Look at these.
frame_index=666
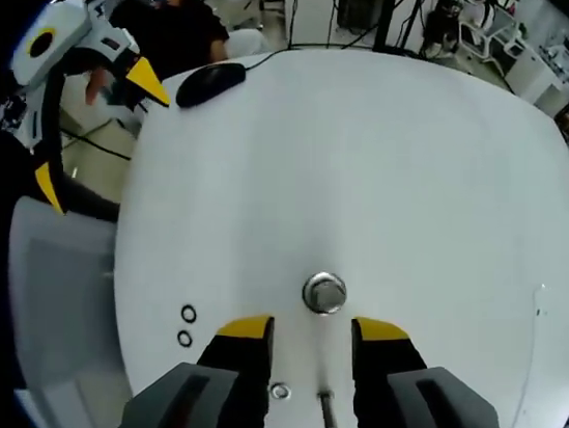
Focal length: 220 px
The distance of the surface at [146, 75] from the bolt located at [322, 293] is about 20.0 cm.
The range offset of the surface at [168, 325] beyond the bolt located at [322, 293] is 6.1 cm.
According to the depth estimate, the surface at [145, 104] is 55.2 cm from the camera.
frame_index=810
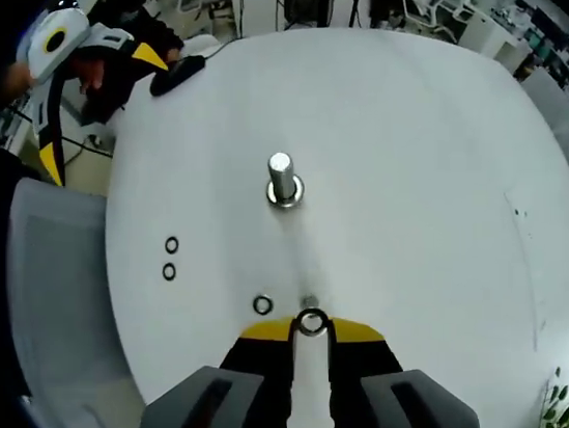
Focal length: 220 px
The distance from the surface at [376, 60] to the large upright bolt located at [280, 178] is 31.9 cm.
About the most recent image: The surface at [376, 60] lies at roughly 29.5 cm from the camera.
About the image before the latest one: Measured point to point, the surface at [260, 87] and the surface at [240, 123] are 7.1 cm apart.
